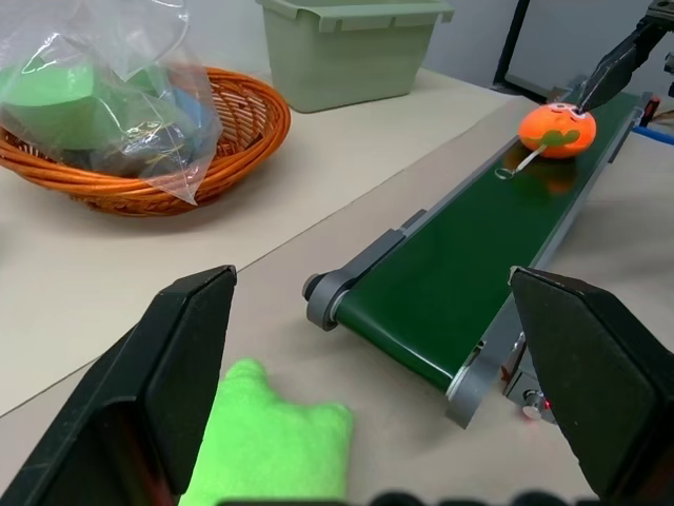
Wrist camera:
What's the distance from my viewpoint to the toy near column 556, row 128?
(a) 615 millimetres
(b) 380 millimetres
(b)
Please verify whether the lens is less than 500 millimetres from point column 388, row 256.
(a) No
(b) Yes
(b)
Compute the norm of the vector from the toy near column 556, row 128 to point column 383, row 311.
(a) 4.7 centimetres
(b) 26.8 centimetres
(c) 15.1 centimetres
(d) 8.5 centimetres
(b)
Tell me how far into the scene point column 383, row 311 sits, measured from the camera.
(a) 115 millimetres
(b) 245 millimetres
(b)
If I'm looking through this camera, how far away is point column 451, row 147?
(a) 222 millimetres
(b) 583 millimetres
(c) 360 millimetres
(b)
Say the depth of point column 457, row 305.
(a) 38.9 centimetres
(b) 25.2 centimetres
(b)
